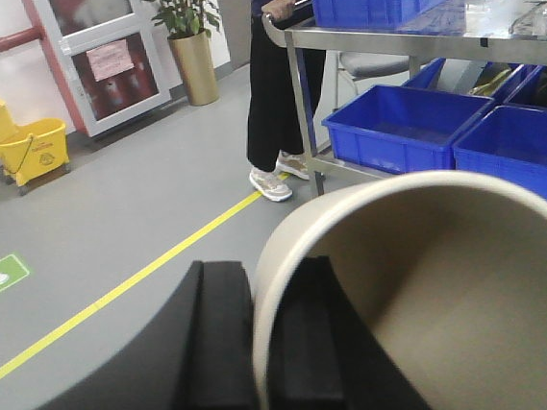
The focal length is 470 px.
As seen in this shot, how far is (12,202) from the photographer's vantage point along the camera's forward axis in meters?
2.86

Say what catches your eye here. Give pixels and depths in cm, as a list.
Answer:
- cream cup (424, 282): 15.6 cm

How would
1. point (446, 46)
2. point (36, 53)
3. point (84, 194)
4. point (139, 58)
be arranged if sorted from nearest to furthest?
point (446, 46) → point (84, 194) → point (36, 53) → point (139, 58)

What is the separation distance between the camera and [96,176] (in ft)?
9.64

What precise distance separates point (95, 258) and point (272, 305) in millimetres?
2293

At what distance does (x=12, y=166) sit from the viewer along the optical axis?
9.277 feet

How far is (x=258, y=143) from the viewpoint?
217.6cm

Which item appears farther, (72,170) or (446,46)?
(72,170)

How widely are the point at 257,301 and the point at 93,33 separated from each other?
3.36 m

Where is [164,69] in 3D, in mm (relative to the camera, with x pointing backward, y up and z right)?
(-3649, 1068, -854)

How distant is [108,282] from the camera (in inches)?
80.86

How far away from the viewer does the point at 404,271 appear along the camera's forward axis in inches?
6.28

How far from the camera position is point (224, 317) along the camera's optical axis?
0.09 metres

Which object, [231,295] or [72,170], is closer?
[231,295]

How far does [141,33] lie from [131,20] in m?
0.11

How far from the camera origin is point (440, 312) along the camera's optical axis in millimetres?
153

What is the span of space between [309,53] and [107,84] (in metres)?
1.86

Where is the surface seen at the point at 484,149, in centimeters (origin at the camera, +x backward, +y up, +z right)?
(-153.0, 17.9, 67.0)
